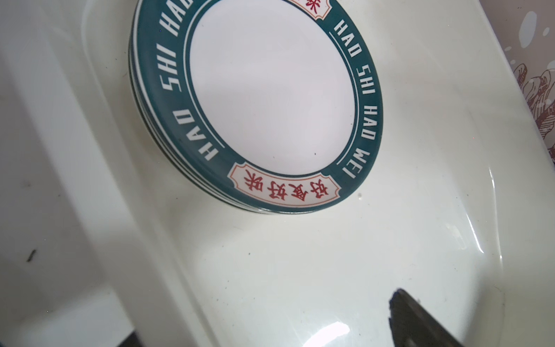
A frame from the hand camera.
Tell me how far into the scene the point at <239, 18> sits, measured from the camera.
(a) 5.6 cm
(b) 16.6 cm
(c) 9.7 cm

(b) 16.6 cm

Length of the straight line joining the point at <366, 287> and the point at <357, 245>?
(a) 7.0 cm
(b) 32.3 cm
(c) 15.0 cm
(d) 3.3 cm

(d) 3.3 cm

How far away from the viewer does the point at <312, 321> sit?
(a) 17.2 cm
(b) 4.0 cm
(c) 2.0 cm
(d) 8.3 cm

(a) 17.2 cm

For this image, is the point at <312, 174> less than 30 cm away from the camera?
(a) Yes
(b) No

(a) Yes

how far away is the point at <357, 245> from the camera in this shot
(a) 20.2 cm
(b) 29.3 cm
(c) 13.9 cm

(a) 20.2 cm

What depth would a depth sensor at the camera report for the point at <236, 140>?
(a) 15.2 cm
(b) 24.4 cm
(c) 39.0 cm

(a) 15.2 cm

